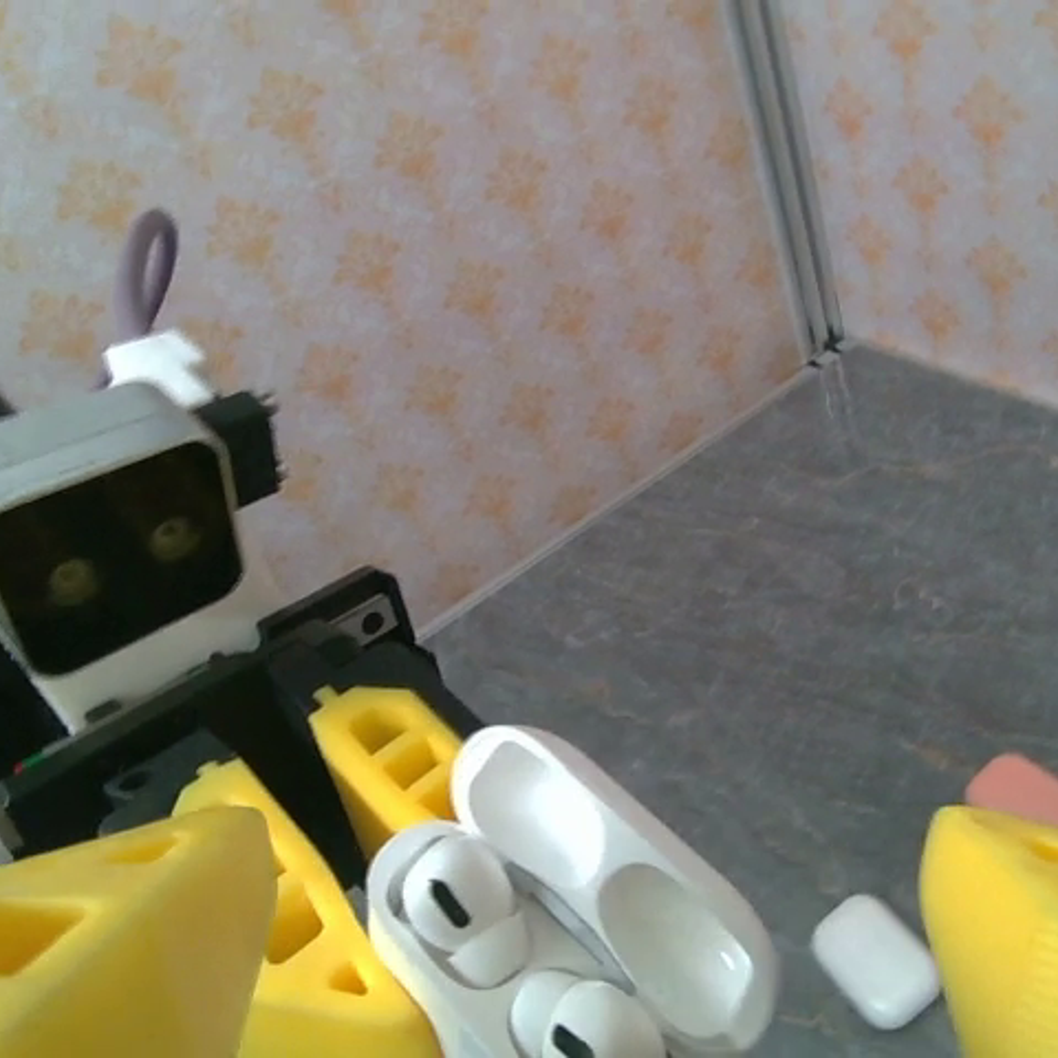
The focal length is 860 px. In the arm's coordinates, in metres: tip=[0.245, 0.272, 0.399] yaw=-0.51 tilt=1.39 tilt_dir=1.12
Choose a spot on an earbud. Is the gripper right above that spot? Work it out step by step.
Earbud: pixel (565, 1015)
Going straight down, the gripper lands at: (701, 1014)
Error right in the picture ≈ -0.017 m
Error up in the picture ≈ -0.002 m
Picture right, in the arm's axes = (cos(yaw), sin(yaw)) = (cos(-0.51), sin(-0.51)) = (0.873, -0.488)
Picture up, in the arm's axes = (-sin(yaw), cos(yaw)) = (0.488, 0.873)
Move = error right * picture right + error up * picture up = -0.017 * (0.873, -0.488) + (-0.002) * (0.488, 0.873) = (-0.016, 0.007) m
Target = tip + move = (0.245, 0.272) + (-0.016, 0.007) = (0.229, 0.279) m
Distance to move = sqrt((-0.016)^2 + 0.007^2) = 0.017 m
Lined up (within 0.02 m)? 0.017 < 0.02, so yes
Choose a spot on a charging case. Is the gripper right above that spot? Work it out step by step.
Charging case: pixel (627, 909)
Going straight down, the gripper lands at: (701, 1014)
Error right in the picture ≈ -0.008 m
Error up in the picture ≈ 0.013 m
Picture right, in the arm's axes = (cos(yaw), sin(yaw)) = (cos(-0.51), sin(-0.51)) = (0.873, -0.488)
Picture up, in the arm's axes = (-sin(yaw), cos(yaw)) = (0.488, 0.873)
Move = error right * picture right + error up * picture up = -0.008 * (0.873, -0.488) + 0.013 * (0.488, 0.873) = (-0.001, 0.015) m
Target = tip + move = (0.245, 0.272) + (-0.001, 0.015) = (0.244, 0.287) m
Distance to move = sqrt((-0.001)^2 + 0.015^2) = 0.015 m
Lined up (within 0.02 m)? 0.015 < 0.02, so yes
